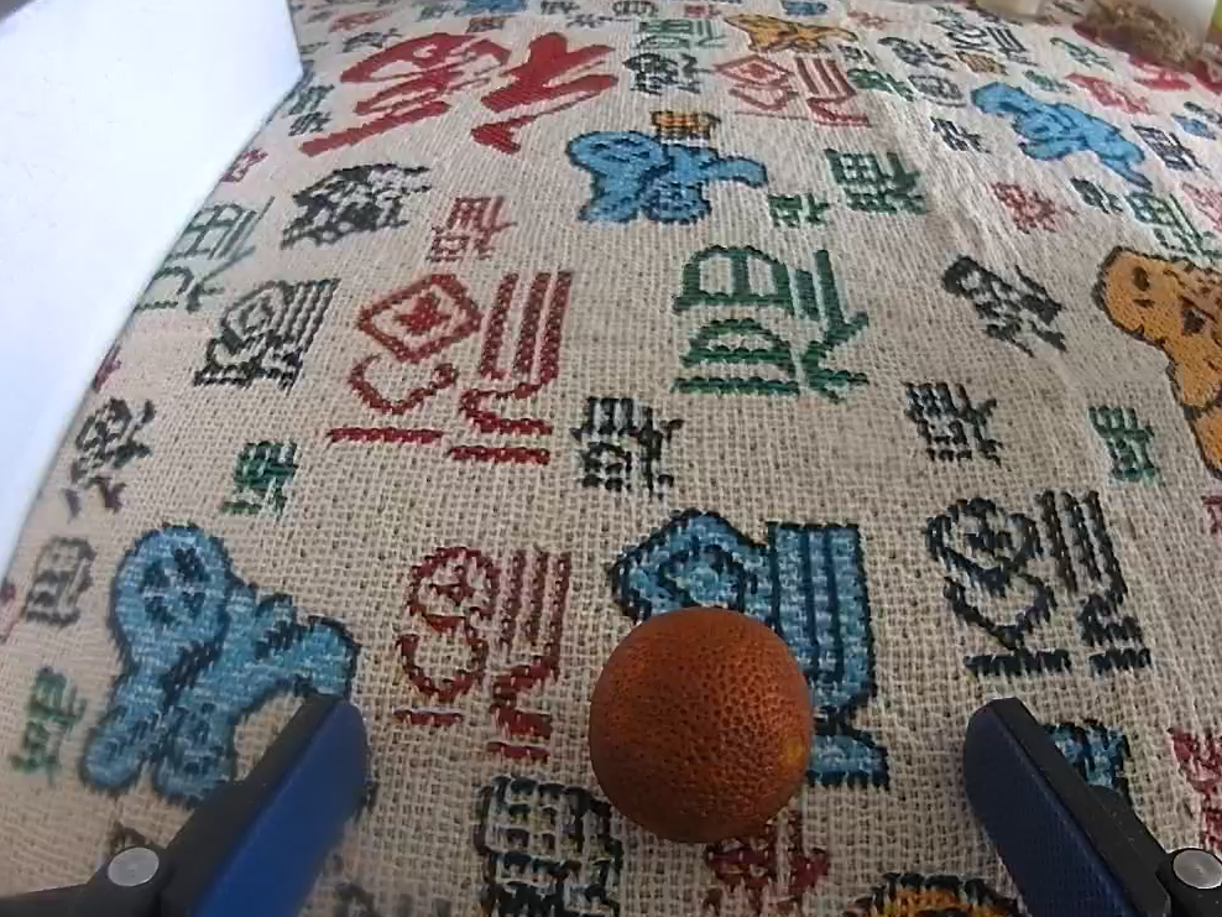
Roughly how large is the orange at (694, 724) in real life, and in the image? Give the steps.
Real span ≈ 2.8 cm
Opposite edges: (589, 714), (815, 737)
Apparent span = √((815 − 589)² + (737 − 714)²) = 227 px
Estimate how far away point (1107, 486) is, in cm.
13.9
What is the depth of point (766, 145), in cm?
22.0
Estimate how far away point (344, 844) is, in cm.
10.0
